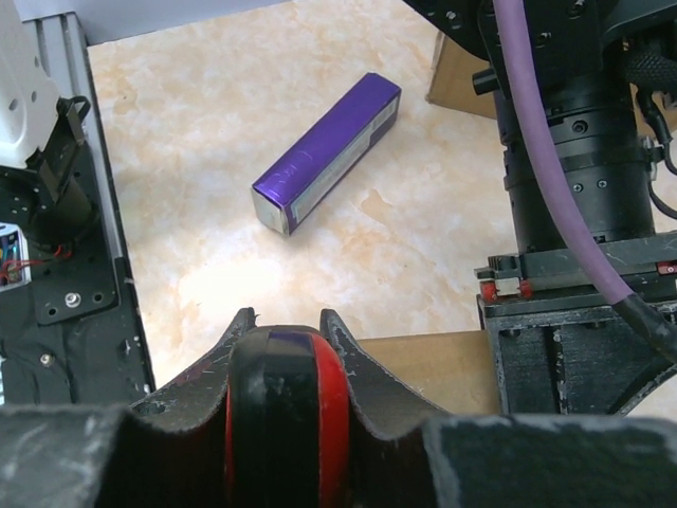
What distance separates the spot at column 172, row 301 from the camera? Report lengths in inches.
Somewhere near 15.9 in.
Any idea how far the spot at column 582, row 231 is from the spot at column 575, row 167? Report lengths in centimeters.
That's roughly 6.0 cm.
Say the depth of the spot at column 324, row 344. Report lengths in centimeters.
Estimated at 8.9 cm.
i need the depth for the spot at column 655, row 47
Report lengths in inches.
Depth: 7.4 in.
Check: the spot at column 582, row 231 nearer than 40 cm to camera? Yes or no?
yes
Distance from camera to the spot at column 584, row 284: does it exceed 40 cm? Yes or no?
no
